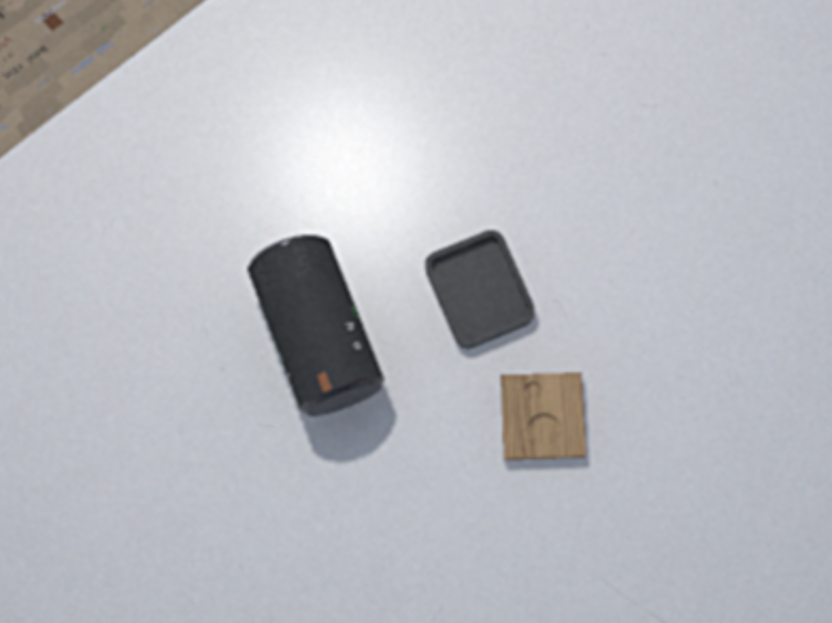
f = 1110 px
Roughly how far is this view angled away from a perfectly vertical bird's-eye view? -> 15°
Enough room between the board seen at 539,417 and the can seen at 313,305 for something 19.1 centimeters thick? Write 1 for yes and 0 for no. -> 0
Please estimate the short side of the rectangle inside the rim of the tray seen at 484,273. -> 5.7 centimeters
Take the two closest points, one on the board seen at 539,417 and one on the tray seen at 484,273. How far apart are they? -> 2.9 centimeters
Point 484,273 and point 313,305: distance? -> 14.2 centimeters
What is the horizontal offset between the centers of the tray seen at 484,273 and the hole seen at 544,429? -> 12.0 centimeters
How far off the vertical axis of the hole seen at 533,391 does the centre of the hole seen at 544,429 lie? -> 3.0 centimeters
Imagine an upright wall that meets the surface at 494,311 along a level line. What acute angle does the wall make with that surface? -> 89°
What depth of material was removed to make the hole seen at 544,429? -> 0.4 centimeters
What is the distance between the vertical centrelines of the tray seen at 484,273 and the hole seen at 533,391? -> 9.0 centimeters
